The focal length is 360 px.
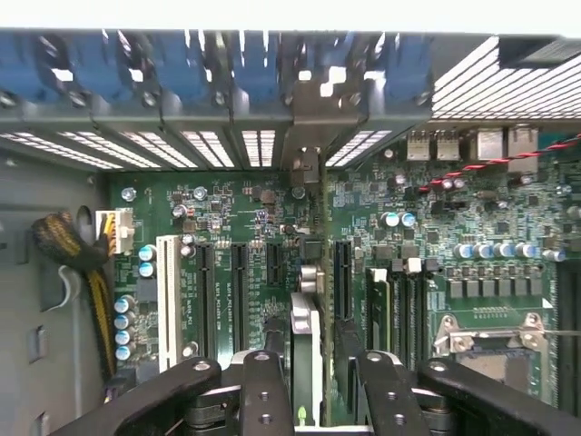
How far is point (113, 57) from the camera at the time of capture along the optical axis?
9.1 centimetres

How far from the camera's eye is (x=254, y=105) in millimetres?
107

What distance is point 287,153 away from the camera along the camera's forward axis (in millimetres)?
163

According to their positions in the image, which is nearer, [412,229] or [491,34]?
[491,34]

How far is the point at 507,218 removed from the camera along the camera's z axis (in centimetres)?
22.6

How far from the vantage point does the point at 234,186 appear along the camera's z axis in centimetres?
21.5

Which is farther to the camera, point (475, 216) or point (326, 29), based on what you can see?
point (475, 216)

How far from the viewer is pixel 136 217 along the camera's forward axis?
0.211 metres

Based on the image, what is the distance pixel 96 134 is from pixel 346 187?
0.141 meters

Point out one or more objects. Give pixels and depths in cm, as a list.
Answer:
- green motherboard (228, 213): 21.5 cm
- gpu (306, 331): 12.6 cm
- processor socket (490, 341): 22.3 cm

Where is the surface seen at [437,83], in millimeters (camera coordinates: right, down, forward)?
(55, -52, 132)

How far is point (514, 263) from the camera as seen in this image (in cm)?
22.6

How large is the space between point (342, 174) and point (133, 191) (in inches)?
4.94

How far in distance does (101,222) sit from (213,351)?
0.098 m

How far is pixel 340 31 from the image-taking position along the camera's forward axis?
67mm

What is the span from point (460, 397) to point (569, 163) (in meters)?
0.213

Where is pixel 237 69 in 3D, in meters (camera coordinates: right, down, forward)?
(-0.014, -0.041, 0.096)

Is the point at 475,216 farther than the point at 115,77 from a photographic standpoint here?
Yes
